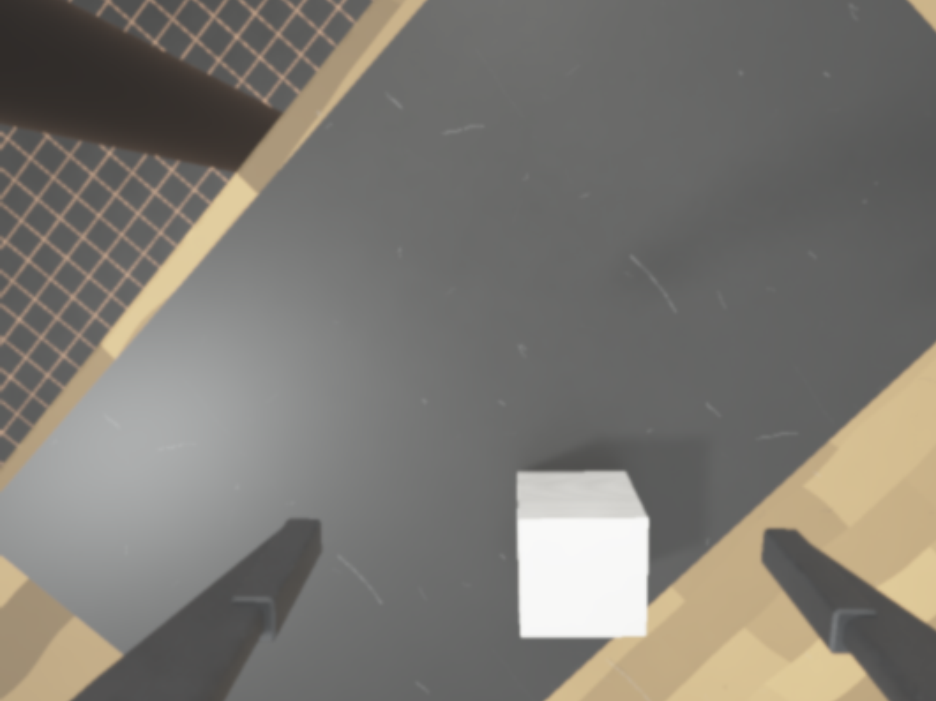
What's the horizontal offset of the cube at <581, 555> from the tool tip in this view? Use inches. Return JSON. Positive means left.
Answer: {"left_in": -0.7}
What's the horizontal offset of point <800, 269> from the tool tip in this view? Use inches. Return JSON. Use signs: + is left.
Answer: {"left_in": -3.9}
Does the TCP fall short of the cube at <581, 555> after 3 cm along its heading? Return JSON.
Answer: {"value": true}
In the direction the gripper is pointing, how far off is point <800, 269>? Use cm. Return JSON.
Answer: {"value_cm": 11.3}
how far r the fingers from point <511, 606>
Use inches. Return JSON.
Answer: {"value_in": 5.6}
